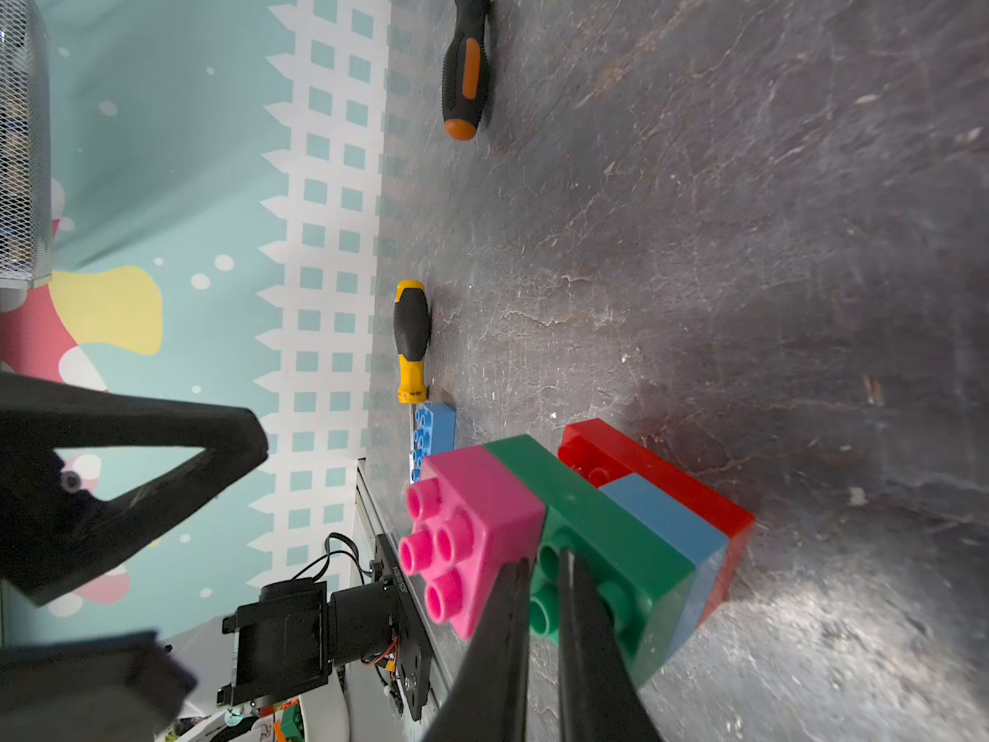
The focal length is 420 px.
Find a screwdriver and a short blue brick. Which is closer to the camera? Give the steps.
Screwdriver: at (467, 68), depth ≈ 28.3 cm
Short blue brick: at (661, 514), depth ≈ 10.7 cm
Depths: 10.7 < 28.3
Closer to the camera: short blue brick
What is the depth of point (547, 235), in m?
0.226
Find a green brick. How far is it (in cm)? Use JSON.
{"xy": [640, 570], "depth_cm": 8.6}
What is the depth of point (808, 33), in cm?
11.6
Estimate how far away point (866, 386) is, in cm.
10.2
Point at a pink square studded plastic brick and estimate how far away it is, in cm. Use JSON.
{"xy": [475, 514], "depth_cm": 9.0}
